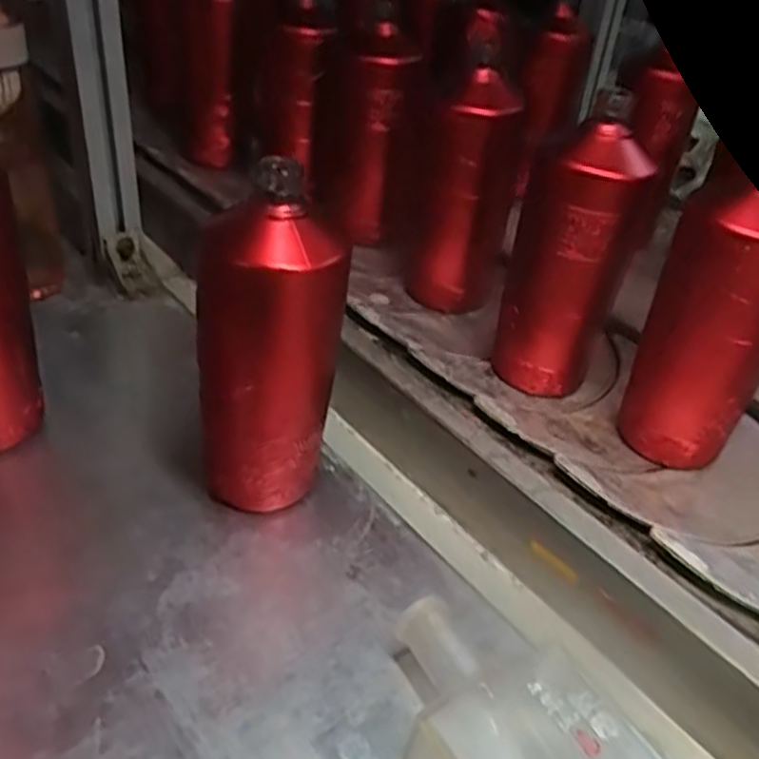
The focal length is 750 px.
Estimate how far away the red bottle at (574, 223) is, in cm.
52.0
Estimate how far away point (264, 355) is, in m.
0.405
